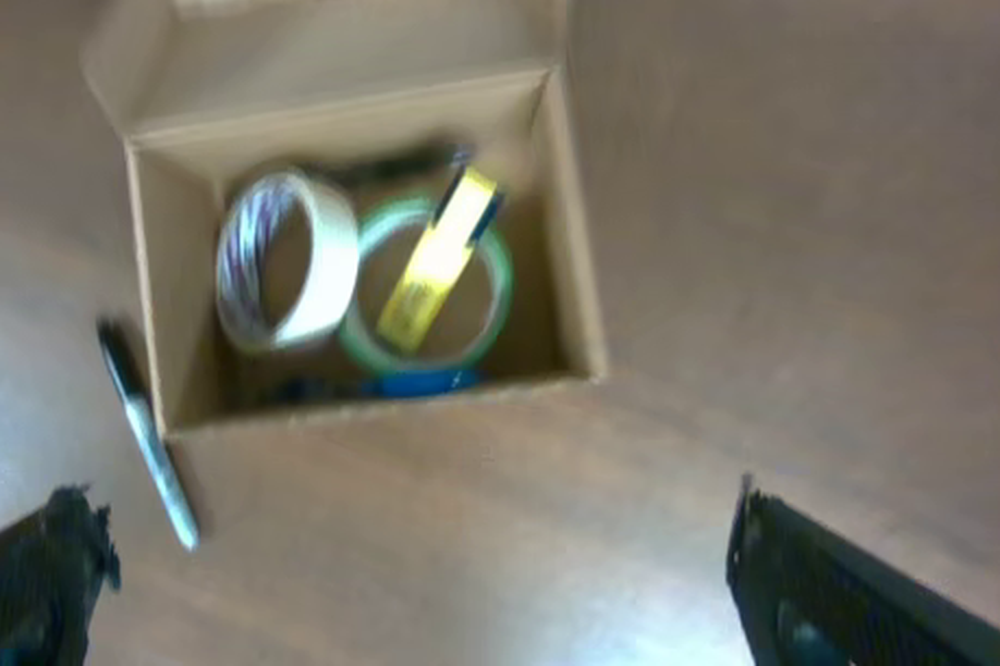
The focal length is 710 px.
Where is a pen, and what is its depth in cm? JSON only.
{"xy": [110, 331], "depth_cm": 40.6}
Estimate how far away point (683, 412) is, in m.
0.386
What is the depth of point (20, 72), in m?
0.422
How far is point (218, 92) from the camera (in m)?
0.334
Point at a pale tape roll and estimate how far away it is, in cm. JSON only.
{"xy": [284, 190], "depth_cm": 37.2}
